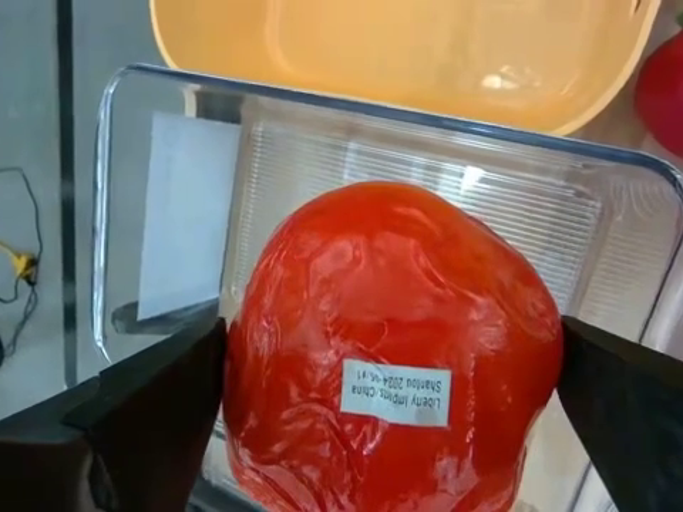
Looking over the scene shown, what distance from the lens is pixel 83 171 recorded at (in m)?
1.559

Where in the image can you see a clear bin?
(114, 214)

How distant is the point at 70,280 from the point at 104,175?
173.0 centimetres

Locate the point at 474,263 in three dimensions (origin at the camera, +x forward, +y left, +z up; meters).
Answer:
(0.086, -0.025, -0.001)

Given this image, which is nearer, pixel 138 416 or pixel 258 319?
pixel 138 416

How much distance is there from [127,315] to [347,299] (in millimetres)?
207

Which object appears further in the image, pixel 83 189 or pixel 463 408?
pixel 83 189

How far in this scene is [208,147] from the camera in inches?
10.50

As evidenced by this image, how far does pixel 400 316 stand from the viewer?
0.082m

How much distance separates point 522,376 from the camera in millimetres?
84

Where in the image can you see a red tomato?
[392,342]

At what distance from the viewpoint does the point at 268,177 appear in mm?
296

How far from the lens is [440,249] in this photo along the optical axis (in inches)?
3.36

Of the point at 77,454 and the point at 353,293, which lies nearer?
the point at 77,454

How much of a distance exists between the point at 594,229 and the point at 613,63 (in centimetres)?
9.3

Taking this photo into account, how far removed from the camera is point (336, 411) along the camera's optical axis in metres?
0.082

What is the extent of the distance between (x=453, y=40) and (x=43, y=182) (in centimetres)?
181.8

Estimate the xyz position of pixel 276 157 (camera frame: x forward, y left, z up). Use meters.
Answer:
(0.291, 0.041, 0.062)

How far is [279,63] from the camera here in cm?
27.5

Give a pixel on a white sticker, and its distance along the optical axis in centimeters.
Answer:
(396, 391), 8.1 centimeters
